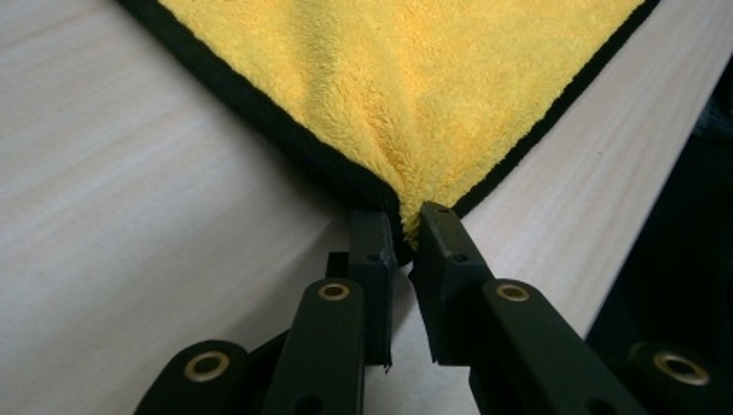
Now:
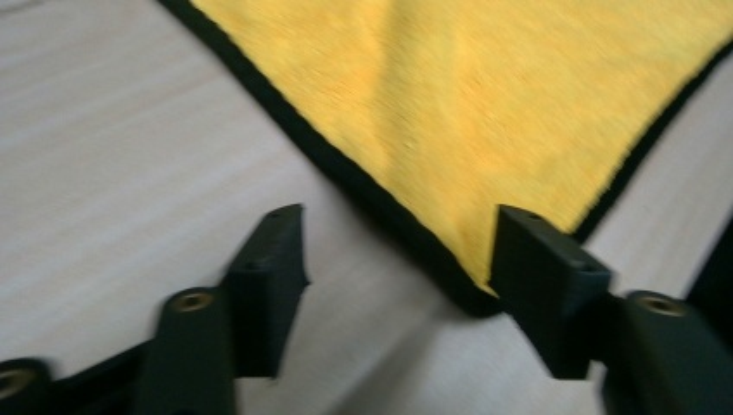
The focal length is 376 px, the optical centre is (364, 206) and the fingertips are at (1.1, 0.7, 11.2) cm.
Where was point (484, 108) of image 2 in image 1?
[417, 37]
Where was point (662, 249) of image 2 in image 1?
[614, 198]
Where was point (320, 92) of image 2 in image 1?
[227, 24]
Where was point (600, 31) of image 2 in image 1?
out of view
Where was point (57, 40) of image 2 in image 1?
out of view
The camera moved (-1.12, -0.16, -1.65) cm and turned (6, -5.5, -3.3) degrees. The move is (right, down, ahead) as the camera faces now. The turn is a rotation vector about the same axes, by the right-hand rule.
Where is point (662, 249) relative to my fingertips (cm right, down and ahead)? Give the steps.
In image 1: (614, 198)
Lens distortion: small
Without the rotation = (614, 198) rotated by (-6, 5.5, 3.3) degrees = (670, 255)
Disparity in x = 670 - 662 = 8 px, too small to triangulate
Depth ≈ 15.2 cm
Right of the camera ≈ 12.2 cm
Down from the camera ≈ 1.8 cm
Offset = (right, down, depth) - fingertips = (12.2, 1.8, 15.2) - (1.1, 0.7, 11.2) = (11.1, 1.1, 4.0) cm
Between the fingers? no
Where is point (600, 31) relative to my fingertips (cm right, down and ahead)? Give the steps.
In image 1: out of view, so can't triangulate
Depth ≈ 22.1 cm
Right of the camera ≈ 14.1 cm
Down from the camera ≈ -10.4 cm
Offset = (right, down, depth) - fingertips = (14.1, -10.4, 22.1) - (1.1, 0.7, 11.2) = (13.0, -11.1, 10.9) cm
Between the fingers? no
